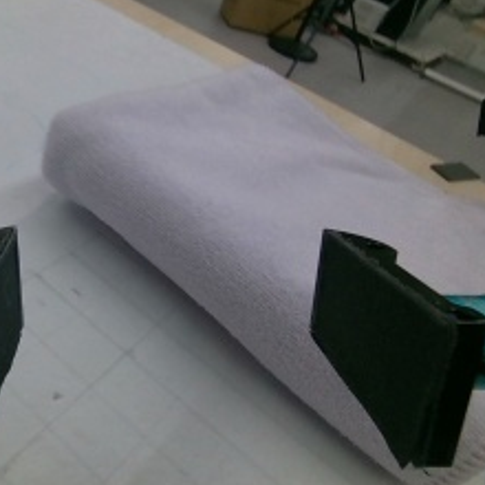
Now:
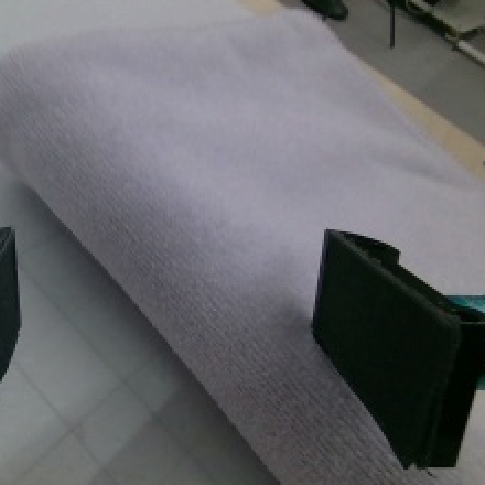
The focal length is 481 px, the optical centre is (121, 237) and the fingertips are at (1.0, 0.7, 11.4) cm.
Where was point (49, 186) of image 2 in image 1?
[94, 196]
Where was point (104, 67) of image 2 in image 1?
[121, 116]
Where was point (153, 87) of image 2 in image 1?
[154, 129]
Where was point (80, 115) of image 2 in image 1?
[110, 147]
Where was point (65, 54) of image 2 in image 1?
[95, 110]
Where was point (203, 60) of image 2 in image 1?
[186, 106]
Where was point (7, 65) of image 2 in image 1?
[57, 121]
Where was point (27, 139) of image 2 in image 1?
[76, 167]
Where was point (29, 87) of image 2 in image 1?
[74, 133]
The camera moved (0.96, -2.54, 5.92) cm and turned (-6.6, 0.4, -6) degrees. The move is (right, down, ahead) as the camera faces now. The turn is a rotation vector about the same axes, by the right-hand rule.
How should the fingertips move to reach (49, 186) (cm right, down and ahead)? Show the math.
Same point in image 1: (94, 196)
Lens distortion: small
With the camera's turn undone = (94, 196) rotated by (6.6, -0.4, 6) degrees = (98, 137)
Parallax in x = 98 - 49 = 49 px
Pixels from centre = 98 - 121 = -23 px
Depth = (focal length * move right - pixels from centre * move ahead) / parallax = (481 * 0.96 - (-23) * 5.92) / 49 = (461.76 - (-136.16)) / 49 = 597.92 / 49 = 12.2 cm
Right of the camera = (x - centre x) * depth / focal length = (49 - 121) * 12.2 / 481 = -1.8 cm
Down from the camera = (y - centre y) * depth / focal length = (186 - 237) * 12.2 / 481 = -1.3 cm
From the fingertips = (right, down, depth) - fingertips = (-1.8, -1.3, 12.2) - (1.0, 0.7, 11.4) = (-2.8, -2.0, 0.8) cm
Between the fingers? maybe
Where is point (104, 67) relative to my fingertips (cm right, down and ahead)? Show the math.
Same point in image 1: (121, 116)
Lens distortion: small
With the camera's turn undone = (121, 116) rotated by (6.6, -0.4, 6) degrees = (134, 56)
Parallax in x = 134 - 104 = 30 px
Pixels from centre = 134 - 121 = 13 px
Depth = (focal length * move right - pixels from centre * move ahead) / parallax = (481 * 0.96 - 13 * 5.92) / 30 = (461.76 - 76.96) / 30 = 384.8 / 30 = 12.8 cm
Right of the camera = (x - centre x) * depth / focal length = (104 - 121) * 12.8 / 481 = -0.5 cm
Down from the camera = (y - centre y) * depth / focal length = (67 - 237) * 12.8 / 481 = -4.5 cm
From the fingertips = (right, down, depth) - fingertips = (-0.5, -4.5, 12.8) - (1.0, 0.7, 11.4) = (-1.5, -5.2, 1.4) cm
Between the fingers? no
